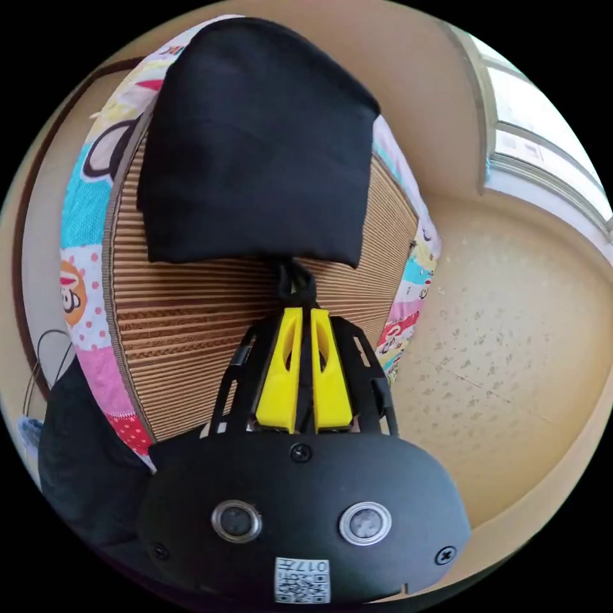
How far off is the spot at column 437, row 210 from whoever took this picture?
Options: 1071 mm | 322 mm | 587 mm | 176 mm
1071 mm
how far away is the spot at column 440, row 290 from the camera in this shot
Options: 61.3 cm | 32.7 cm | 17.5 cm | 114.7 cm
114.7 cm
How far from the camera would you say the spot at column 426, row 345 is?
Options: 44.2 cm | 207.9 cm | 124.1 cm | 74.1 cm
124.1 cm
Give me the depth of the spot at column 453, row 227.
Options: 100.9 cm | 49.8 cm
100.9 cm
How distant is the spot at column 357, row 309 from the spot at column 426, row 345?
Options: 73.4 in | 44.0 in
44.0 in
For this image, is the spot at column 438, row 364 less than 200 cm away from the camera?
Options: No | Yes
Yes
